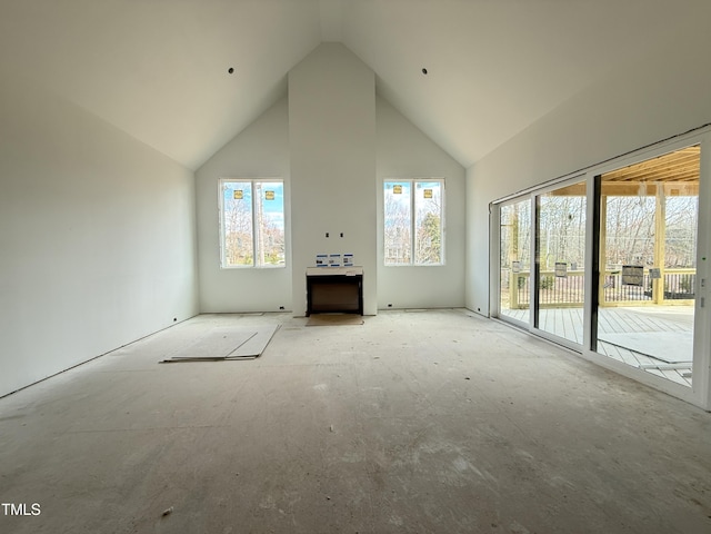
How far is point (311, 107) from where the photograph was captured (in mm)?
5766

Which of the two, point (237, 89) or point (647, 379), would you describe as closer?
point (647, 379)

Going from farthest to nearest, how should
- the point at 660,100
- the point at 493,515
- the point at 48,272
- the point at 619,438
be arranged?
1. the point at 48,272
2. the point at 660,100
3. the point at 619,438
4. the point at 493,515

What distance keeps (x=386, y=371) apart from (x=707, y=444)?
221cm

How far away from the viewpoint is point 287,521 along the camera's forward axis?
1.35 m

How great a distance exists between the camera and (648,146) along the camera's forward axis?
2.62m

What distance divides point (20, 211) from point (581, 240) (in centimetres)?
577

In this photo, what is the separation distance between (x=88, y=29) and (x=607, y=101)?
494 cm

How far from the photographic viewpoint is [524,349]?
3742mm

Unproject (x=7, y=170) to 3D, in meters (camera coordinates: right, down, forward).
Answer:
(-3.02, -0.83, 2.66)

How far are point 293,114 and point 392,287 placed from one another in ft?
12.9

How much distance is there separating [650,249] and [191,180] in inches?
281

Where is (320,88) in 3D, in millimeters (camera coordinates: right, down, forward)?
(-658, -3351, 5766)

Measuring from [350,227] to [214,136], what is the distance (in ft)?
10.0

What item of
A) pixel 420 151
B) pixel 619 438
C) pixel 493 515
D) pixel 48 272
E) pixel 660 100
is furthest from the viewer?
pixel 420 151

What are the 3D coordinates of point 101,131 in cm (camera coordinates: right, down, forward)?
(-309, -164, 373)

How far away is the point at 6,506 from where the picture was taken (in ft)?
4.75

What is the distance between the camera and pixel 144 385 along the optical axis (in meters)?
2.85

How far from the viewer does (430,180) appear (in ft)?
21.6

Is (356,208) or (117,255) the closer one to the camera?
(117,255)

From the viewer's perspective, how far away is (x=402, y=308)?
6.61 meters

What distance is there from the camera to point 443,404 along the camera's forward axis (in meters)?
2.40
